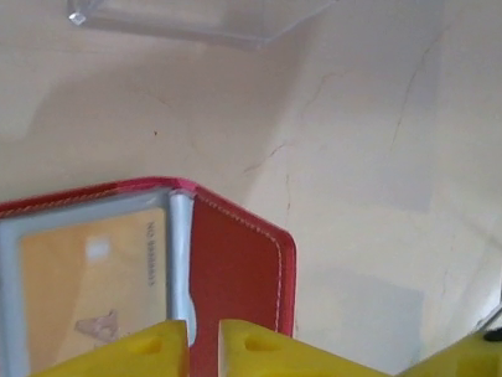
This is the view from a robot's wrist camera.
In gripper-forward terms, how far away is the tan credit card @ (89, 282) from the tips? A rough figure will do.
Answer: Looking down the gripper's axis, the fingertips are behind the tan credit card @ (89, 282) by 7 cm.
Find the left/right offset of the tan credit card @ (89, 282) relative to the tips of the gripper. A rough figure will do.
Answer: The side offset from the fingertips to the tan credit card @ (89, 282) works out to 4 cm to the left.
